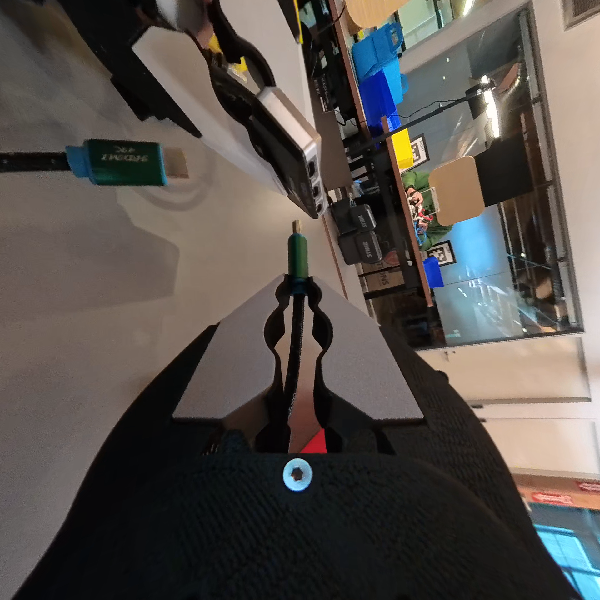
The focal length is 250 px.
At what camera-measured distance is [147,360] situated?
0.164 meters

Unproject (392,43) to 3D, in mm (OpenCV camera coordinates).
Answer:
(604, -1675, 1647)

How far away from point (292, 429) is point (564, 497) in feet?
12.502

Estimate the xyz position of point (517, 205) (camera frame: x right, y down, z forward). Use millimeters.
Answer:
(2685, -1173, 3114)

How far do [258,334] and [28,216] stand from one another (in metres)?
0.139

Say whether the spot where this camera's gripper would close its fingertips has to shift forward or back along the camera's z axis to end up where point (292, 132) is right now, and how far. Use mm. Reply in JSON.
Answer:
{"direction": "back", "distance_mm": 29}

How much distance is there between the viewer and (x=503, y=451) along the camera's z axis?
3.862 meters

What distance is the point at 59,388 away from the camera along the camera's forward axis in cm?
12.4

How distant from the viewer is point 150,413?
65 millimetres

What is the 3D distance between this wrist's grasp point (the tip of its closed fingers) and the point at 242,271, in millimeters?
131

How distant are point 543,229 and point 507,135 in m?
1.224

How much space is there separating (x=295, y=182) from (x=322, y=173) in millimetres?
528

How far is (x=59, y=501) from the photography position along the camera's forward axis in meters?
0.116

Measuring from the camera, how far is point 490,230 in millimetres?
3267

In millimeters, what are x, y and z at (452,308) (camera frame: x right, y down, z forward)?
(2225, 121, 3677)

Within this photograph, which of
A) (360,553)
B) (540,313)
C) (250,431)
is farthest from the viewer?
(540,313)

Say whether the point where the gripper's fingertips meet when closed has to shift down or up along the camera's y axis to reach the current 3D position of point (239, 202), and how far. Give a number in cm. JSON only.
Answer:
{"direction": "up", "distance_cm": 9.9}

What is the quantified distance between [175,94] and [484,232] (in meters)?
4.096

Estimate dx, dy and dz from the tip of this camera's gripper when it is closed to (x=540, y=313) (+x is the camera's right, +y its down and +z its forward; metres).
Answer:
(3.152, 0.195, 3.142)

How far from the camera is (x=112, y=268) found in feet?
0.517

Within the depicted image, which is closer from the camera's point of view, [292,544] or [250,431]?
[292,544]

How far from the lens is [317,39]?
7.029 ft

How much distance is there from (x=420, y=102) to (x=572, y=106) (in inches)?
60.66

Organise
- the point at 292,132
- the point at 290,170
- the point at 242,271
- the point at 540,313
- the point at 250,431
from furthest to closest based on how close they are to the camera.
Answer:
the point at 540,313, the point at 242,271, the point at 290,170, the point at 292,132, the point at 250,431

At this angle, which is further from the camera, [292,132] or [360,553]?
[292,132]

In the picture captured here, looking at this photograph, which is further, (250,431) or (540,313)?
(540,313)

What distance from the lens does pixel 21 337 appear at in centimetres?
11.6
